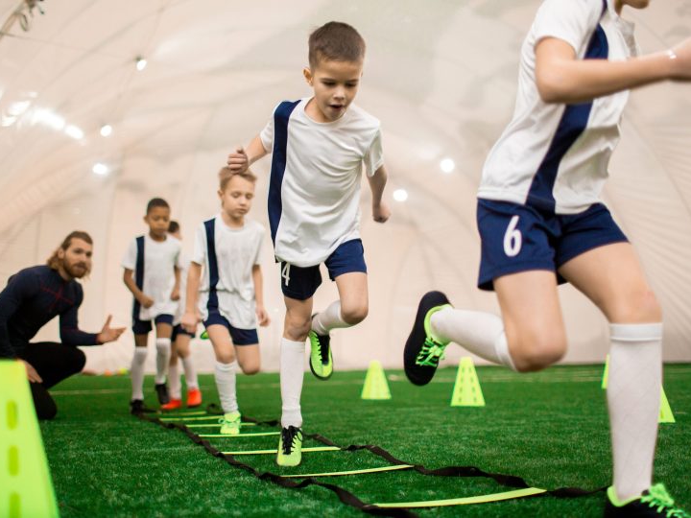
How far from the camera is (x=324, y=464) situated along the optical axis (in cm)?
308

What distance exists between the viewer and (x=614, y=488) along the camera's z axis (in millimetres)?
1957

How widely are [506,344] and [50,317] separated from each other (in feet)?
13.5

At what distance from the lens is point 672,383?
8.24 metres

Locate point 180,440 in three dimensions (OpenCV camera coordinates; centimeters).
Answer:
(-89, 98, 386)

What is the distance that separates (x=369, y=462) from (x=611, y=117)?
1733mm

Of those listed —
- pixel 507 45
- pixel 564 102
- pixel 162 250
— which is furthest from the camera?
pixel 507 45

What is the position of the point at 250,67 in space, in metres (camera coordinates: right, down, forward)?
(-1.58, -3.16, 11.82)

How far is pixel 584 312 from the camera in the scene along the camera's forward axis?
14.6 m

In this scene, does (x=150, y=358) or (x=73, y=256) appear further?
(x=150, y=358)

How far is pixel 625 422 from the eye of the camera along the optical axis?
1988 mm

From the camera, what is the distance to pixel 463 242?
595 inches

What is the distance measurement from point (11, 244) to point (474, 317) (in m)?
11.6

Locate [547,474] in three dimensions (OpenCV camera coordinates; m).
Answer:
(0.79, 0.84, 2.81)

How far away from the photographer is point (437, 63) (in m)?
11.5

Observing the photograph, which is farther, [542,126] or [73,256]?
[73,256]

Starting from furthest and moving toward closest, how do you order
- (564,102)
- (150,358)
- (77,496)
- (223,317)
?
(150,358)
(223,317)
(77,496)
(564,102)

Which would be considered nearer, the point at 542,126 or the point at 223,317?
the point at 542,126

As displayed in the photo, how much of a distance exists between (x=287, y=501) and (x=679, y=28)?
9.48 metres

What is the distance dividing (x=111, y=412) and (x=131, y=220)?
9.05 m

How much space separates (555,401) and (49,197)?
9553mm

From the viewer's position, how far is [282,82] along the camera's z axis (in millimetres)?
12720

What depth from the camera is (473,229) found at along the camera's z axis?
14.8 m
